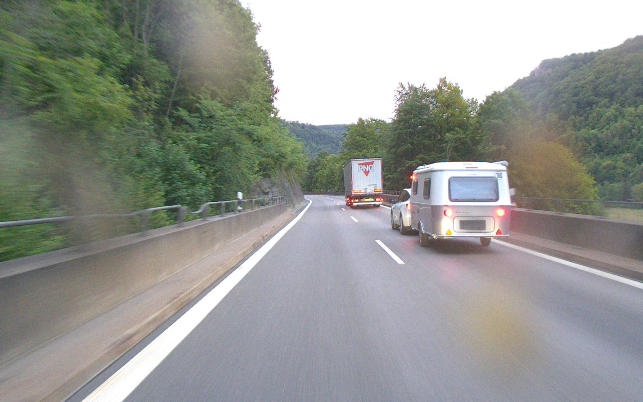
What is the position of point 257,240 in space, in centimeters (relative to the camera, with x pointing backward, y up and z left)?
(-1809, -110, 187)

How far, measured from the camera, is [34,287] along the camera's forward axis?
18.0ft

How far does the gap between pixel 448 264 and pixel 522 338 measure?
6551mm

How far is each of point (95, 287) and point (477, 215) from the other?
377 inches

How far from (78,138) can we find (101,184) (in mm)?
4315

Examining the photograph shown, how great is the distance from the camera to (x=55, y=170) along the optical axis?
90.6ft

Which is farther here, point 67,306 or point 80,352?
point 67,306

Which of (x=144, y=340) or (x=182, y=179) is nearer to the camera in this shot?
(x=144, y=340)

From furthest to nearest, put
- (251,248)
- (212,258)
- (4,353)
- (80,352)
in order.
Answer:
(251,248) > (212,258) > (80,352) > (4,353)

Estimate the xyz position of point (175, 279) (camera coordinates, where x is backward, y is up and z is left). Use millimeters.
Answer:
(-10000, -1206, 2355)

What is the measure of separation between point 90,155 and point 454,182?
2012 centimetres

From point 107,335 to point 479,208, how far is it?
10.1 metres

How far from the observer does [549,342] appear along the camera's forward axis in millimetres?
6265

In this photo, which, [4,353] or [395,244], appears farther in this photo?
[395,244]

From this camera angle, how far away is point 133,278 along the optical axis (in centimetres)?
837

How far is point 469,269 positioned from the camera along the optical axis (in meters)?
12.1

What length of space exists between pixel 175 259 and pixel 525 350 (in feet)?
21.9

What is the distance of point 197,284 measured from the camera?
932 centimetres

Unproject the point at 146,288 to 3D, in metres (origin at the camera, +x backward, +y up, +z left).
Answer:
(-8.99, -1.20, 2.54)

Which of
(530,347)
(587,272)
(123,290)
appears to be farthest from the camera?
(587,272)

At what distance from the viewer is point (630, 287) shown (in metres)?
9.49

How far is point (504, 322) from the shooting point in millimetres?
7267

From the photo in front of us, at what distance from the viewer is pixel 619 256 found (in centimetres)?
1246
